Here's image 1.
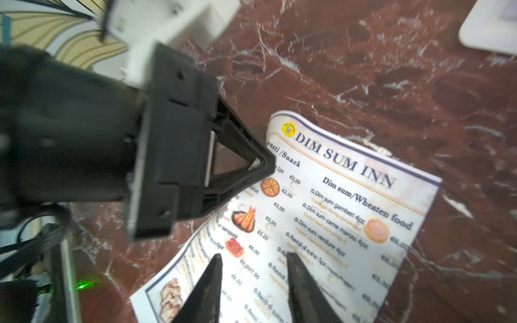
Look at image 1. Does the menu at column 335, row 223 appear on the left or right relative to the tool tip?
right

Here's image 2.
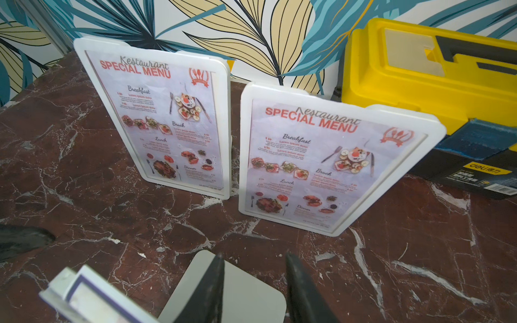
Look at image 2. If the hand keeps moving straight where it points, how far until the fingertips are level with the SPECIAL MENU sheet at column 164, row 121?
around 169 mm

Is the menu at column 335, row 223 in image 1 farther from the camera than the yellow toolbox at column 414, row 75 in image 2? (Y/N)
N

